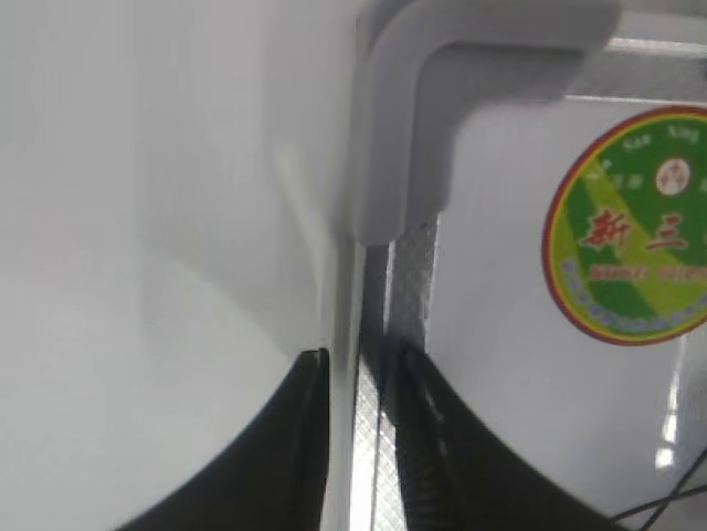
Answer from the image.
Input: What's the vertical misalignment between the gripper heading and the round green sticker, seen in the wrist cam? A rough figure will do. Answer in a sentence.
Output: Nudge it 0.04 meters up.
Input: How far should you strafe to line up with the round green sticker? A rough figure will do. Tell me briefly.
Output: Looks like 0.06 meters to the right.
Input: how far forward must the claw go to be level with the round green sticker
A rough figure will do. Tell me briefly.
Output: Looks like 0.02 meters.
